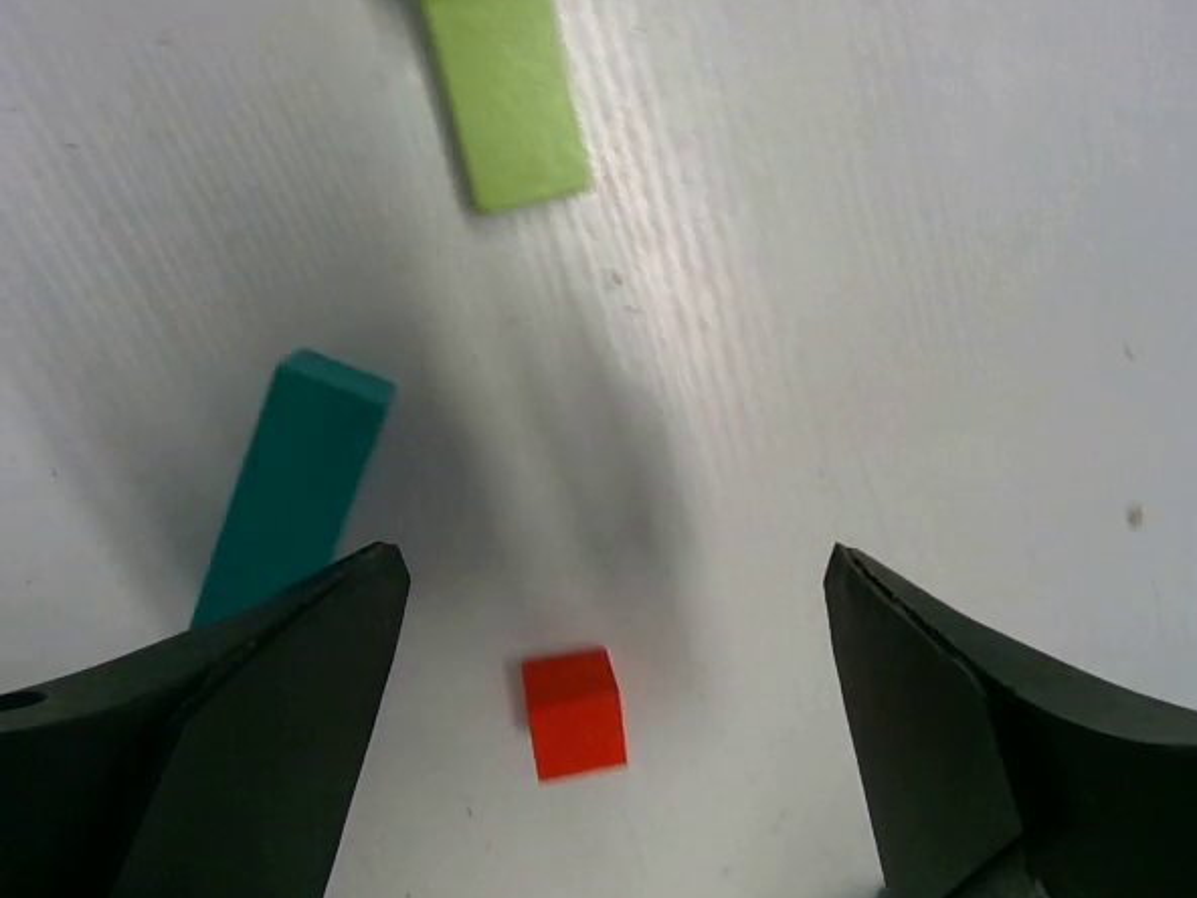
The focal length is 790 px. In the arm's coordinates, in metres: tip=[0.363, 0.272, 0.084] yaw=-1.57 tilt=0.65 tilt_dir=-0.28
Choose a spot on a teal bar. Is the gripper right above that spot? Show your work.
Teal bar: pixel (300, 480)
Where the gripper would land: (571, 473)
Error right in the image ≈ -0.064 m
Error up in the image ≈ 0.007 m
Image right, in the arm's axes = (cos(yaw), sin(yaw)) = (cos(-1.57), sin(-1.57)) = (0.001, -1.000)
Image up, in the arm's axes = (-sin(yaw), cos(yaw)) = (1.000, 0.001)
Move = error right * image right + error up * image up = -0.064 * (0.001, -1.000) + 0.007 * (1.000, 0.001) = (0.007, 0.064) m
Goal = tip + move = (0.363, 0.272) + (0.007, 0.064) = (0.370, 0.336) m
Length of the move = sqrt(0.007^2 + 0.064^2) = 0.064 m
Lined up (within 0.02 m)? 0.064 >= 0.02, so no
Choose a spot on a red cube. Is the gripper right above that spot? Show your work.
Red cube: pixel (573, 712)
Where the gripper would land: (571, 473)
Error right in the image ≈ -0.003 m
Error up in the image ≈ -0.062 m
Image right, in the arm's axes = (cos(yaw), sin(yaw)) = (cos(-1.57), sin(-1.57)) = (0.001, -1.000)
Image up, in the arm's axes = (-sin(yaw), cos(yaw)) = (1.000, 0.001)
Move = error right * image right + error up * image up = -0.003 * (0.001, -1.000) + (-0.062) * (1.000, 0.001) = (-0.062, 0.003) m
Goal = tip + move = (0.363, 0.272) + (-0.062, 0.003) = (0.301, 0.275) m
Length of the move = sqrt((-0.062)^2 + 0.003^2) = 0.062 m
Lined up (within 0.02 m)? 0.062 >= 0.02, so no
